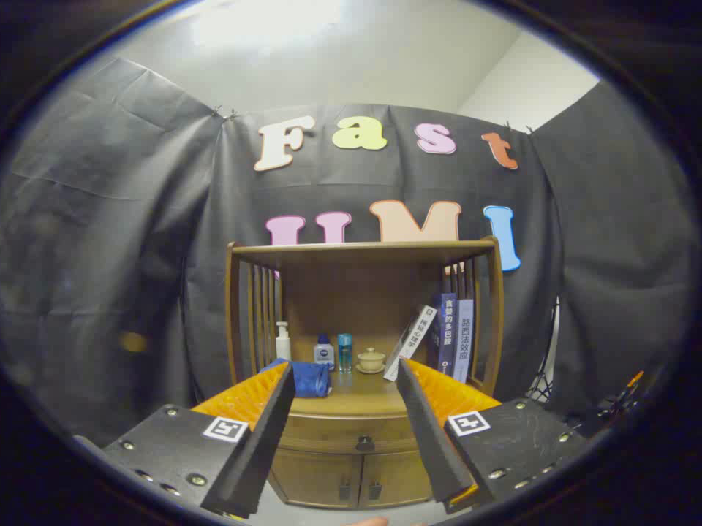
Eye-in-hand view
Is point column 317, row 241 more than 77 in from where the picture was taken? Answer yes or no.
no

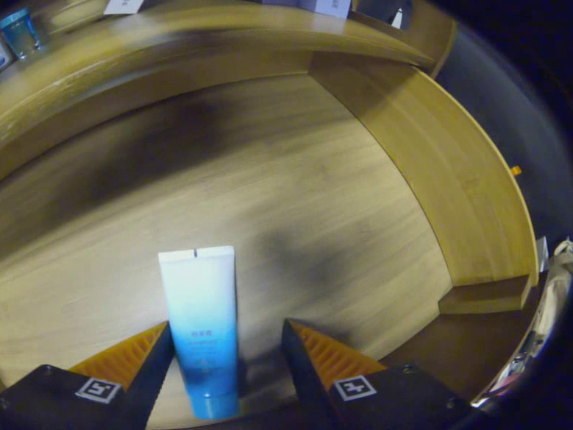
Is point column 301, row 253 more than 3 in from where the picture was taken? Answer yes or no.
yes

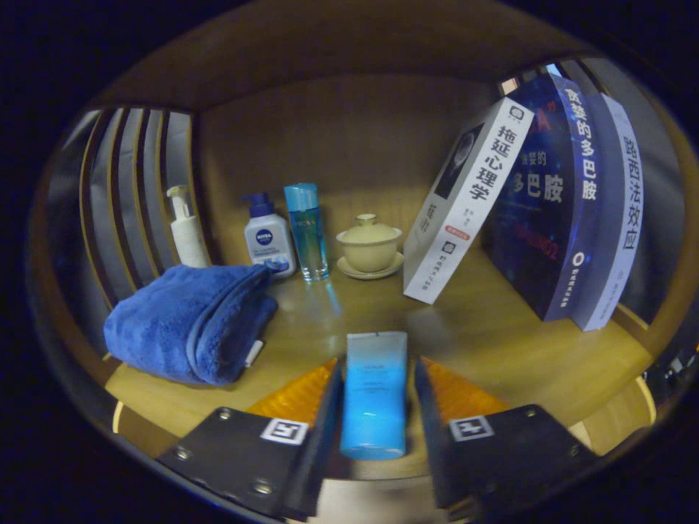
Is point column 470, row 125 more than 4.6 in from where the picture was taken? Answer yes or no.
yes

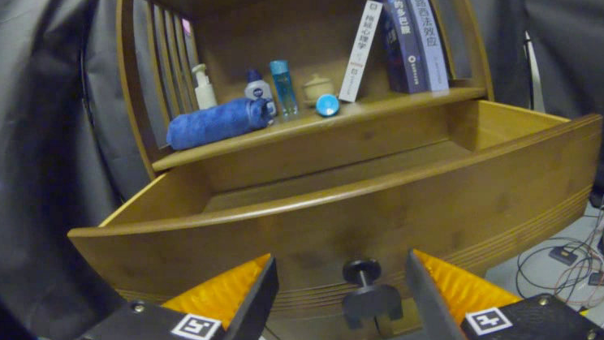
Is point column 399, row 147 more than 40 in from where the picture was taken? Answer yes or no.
no

